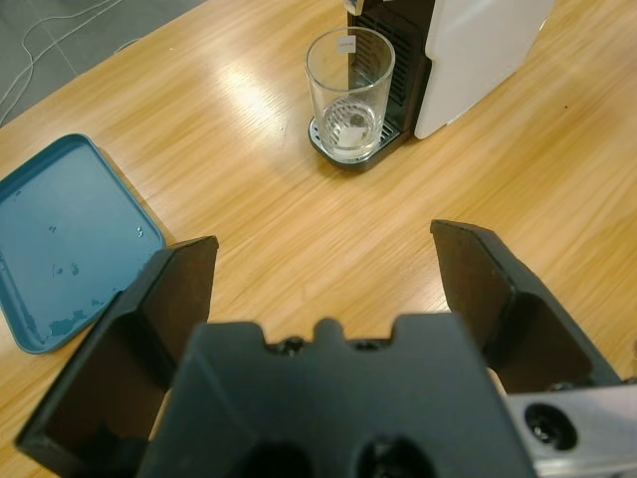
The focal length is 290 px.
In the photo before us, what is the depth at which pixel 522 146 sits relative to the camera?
0.32m

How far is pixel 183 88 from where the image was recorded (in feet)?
1.27

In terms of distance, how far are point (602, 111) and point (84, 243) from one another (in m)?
0.60

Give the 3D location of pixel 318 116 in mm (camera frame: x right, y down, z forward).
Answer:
(-6, -128, 266)

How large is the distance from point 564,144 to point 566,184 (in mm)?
52

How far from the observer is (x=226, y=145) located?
35.1 cm

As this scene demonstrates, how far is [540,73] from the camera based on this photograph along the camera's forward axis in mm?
356

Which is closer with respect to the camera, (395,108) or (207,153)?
(395,108)

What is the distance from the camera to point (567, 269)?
0.27 m

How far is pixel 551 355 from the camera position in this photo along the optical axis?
0.07 meters

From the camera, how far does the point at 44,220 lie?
331 millimetres

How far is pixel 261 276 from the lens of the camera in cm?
29.2

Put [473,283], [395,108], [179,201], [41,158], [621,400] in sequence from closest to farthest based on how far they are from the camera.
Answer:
[621,400], [473,283], [395,108], [179,201], [41,158]

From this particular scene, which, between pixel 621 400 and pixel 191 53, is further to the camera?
pixel 191 53

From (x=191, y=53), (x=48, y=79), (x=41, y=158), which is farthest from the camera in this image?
(x=48, y=79)

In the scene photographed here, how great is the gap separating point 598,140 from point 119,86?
1.955 ft

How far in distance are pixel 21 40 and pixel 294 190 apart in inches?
102.66

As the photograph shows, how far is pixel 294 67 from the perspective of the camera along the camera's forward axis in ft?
1.27

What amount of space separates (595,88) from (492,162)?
179 millimetres

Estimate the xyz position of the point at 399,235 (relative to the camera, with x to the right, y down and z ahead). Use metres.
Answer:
(0.075, -0.023, 0.296)

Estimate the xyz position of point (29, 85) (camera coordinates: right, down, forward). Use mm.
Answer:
(-1597, -935, 1519)

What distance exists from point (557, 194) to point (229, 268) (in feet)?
1.12

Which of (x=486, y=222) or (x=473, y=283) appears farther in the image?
(x=486, y=222)
